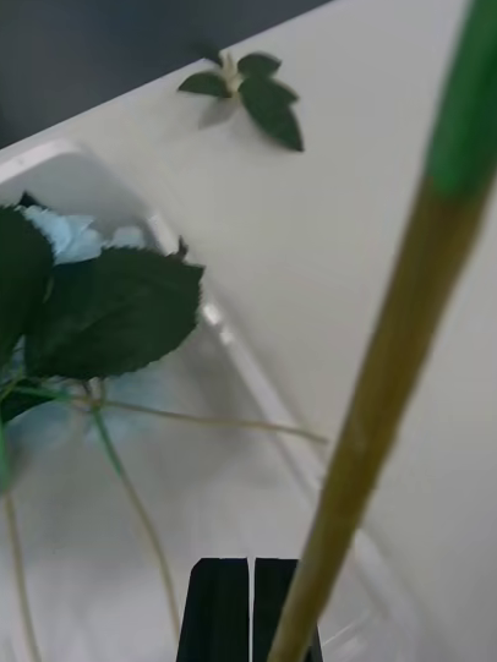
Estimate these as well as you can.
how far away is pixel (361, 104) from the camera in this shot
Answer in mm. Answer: 452 millimetres
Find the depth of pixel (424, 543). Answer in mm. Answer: 313 millimetres
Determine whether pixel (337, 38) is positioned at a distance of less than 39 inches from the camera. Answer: Yes
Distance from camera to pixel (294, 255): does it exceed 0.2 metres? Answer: Yes
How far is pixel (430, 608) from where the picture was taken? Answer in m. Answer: 0.300 metres
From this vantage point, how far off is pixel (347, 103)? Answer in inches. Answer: 17.9 inches
